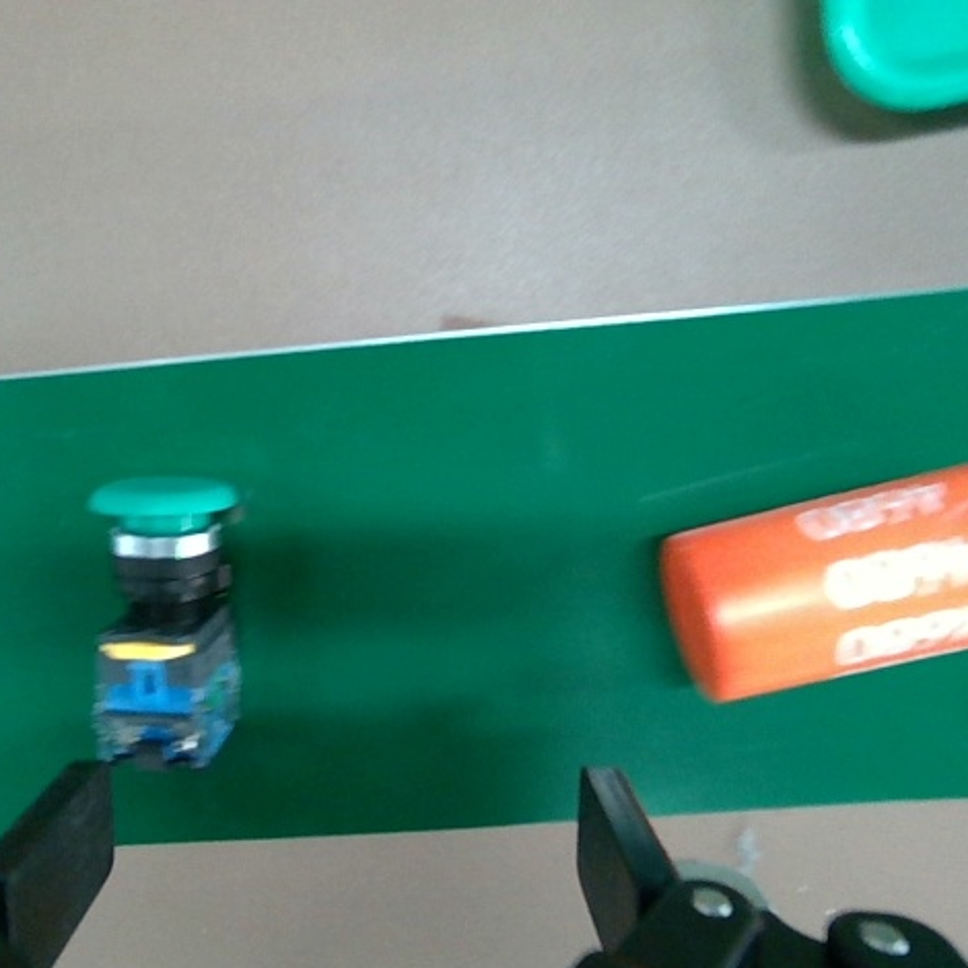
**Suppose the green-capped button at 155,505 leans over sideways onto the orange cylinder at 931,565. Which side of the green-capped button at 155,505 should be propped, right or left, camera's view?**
right

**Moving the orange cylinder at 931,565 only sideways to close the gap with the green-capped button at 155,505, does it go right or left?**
left

